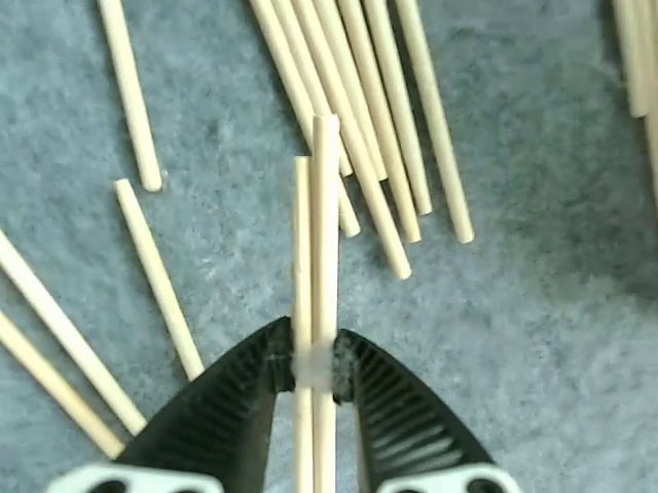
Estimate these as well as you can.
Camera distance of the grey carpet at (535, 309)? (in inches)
about 6.8in
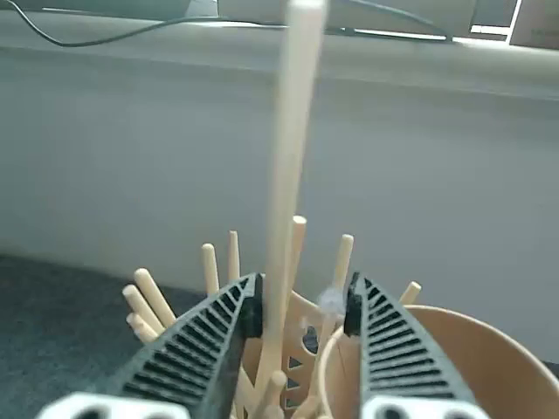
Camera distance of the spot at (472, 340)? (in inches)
about 5.6in
